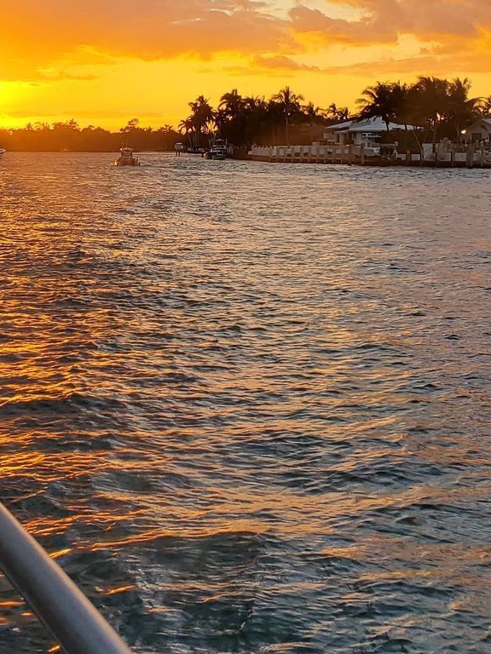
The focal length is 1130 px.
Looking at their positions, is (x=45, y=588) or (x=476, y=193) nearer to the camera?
(x=45, y=588)

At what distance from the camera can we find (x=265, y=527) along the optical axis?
8.40 meters

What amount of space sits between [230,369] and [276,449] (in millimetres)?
3963

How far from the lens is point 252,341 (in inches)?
655

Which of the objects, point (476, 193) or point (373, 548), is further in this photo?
point (476, 193)

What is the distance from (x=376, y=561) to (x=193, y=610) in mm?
1467

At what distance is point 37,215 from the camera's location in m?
49.7

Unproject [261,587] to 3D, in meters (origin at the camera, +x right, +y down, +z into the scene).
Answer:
(0.08, 1.60, 7.31)

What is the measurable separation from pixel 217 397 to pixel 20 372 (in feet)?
9.53

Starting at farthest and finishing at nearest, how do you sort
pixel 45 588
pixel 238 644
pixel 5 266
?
pixel 5 266
pixel 238 644
pixel 45 588

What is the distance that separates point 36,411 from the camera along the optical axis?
12.1 m

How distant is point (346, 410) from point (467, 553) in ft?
14.1

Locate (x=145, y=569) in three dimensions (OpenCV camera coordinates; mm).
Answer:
(-661, 1555, 7549)

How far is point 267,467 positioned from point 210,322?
28.1ft

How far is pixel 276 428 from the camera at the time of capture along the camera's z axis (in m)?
11.4

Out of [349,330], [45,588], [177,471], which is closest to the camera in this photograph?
[45,588]

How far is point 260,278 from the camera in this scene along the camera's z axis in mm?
24833

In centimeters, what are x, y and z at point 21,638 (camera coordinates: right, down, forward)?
(-125, 172, 646)

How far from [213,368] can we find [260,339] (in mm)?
2309

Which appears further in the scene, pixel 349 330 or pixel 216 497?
pixel 349 330

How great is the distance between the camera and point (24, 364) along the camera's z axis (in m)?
14.9

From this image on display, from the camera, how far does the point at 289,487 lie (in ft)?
30.9

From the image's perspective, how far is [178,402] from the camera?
41.4ft
